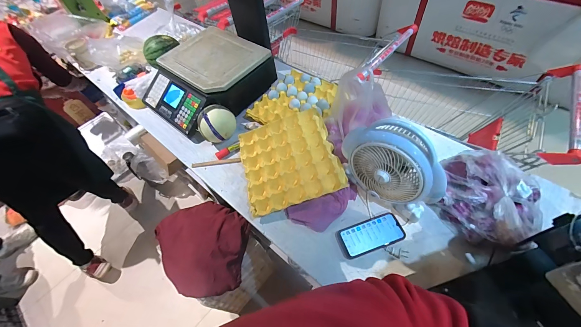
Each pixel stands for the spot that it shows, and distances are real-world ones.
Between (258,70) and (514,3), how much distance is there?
174.5cm

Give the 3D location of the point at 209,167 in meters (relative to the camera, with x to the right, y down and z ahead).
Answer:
(-0.269, 0.013, 0.830)

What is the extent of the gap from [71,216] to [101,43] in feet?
3.931

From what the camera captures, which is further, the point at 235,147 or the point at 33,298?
the point at 33,298

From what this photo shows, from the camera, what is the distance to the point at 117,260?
1.476 metres

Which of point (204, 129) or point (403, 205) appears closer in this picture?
point (403, 205)

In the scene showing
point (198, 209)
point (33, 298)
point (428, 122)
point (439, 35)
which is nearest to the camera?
point (198, 209)

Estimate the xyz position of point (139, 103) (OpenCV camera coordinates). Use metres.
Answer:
(-0.591, -0.235, 0.977)

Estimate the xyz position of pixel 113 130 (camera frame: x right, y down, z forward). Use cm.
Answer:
(-126.4, -23.4, 177.8)

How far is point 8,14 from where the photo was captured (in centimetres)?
143.9

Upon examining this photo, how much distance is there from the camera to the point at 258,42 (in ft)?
3.136

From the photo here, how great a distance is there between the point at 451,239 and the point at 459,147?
293mm

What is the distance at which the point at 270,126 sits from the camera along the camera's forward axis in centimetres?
81.1

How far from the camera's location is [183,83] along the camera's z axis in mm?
878

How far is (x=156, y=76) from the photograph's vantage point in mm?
945

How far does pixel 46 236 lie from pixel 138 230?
16.60 inches

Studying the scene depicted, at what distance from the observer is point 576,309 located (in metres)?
0.293

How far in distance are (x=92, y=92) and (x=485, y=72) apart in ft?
8.785

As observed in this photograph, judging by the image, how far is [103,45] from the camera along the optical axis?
103.2cm

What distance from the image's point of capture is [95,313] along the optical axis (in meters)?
1.336

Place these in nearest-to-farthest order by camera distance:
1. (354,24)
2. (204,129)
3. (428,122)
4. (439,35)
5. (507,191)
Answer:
(507,191) < (204,129) < (428,122) < (439,35) < (354,24)

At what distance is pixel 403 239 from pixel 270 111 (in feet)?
1.920

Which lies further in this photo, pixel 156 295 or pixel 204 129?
pixel 156 295
